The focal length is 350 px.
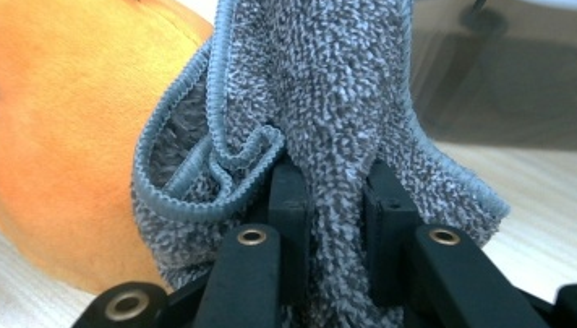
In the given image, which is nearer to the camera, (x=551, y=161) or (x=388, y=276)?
(x=388, y=276)

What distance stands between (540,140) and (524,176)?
0.125 feet

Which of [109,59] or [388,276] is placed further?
[109,59]

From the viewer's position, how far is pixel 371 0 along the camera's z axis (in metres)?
0.088

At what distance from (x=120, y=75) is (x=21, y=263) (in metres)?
0.140

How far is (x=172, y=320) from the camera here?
0.062 m

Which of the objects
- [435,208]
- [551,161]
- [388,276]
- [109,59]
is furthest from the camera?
[551,161]

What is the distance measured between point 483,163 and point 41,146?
248 mm

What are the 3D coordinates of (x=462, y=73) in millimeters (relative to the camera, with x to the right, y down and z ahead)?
(143, -74, 284)

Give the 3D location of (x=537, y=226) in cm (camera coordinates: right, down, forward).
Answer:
(15.6, 3.9, 21.7)

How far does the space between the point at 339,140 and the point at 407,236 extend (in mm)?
26

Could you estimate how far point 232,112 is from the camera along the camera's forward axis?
0.308ft

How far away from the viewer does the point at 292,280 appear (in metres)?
0.075

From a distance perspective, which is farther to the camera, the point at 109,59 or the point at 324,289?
the point at 109,59

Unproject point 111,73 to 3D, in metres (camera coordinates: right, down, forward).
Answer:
(-0.057, -0.029, 0.114)

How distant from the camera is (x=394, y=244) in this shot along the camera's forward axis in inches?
2.90

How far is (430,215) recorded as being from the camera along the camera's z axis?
0.311 ft

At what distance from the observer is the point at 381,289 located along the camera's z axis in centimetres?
7.5

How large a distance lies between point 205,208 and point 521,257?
205mm

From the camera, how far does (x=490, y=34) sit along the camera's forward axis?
0.315m

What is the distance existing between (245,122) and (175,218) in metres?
0.030

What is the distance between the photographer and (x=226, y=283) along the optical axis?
5.7 cm

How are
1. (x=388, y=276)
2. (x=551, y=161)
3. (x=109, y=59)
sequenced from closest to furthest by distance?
(x=388, y=276) → (x=109, y=59) → (x=551, y=161)
